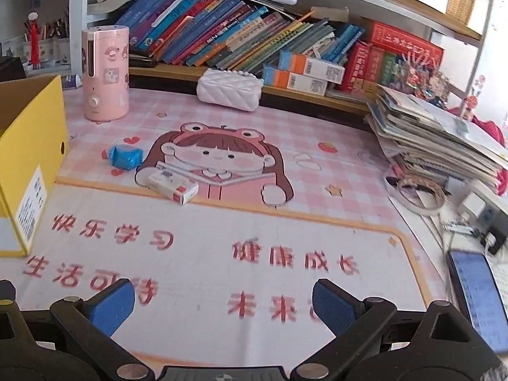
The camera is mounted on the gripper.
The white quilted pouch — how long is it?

Around 124 mm

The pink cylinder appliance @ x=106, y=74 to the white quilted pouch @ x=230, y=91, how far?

Around 234 mm

